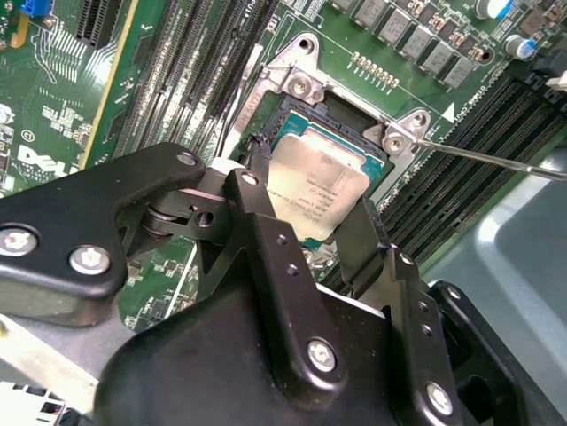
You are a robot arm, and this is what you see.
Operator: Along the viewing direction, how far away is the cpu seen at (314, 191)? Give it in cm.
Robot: 15.2 cm
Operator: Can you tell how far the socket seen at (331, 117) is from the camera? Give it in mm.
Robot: 145 mm
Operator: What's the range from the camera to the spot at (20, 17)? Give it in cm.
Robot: 11.4 cm
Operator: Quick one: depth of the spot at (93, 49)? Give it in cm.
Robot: 12.9 cm
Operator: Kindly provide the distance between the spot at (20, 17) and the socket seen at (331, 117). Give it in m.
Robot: 0.113 m
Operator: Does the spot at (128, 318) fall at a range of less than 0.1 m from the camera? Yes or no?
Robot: no
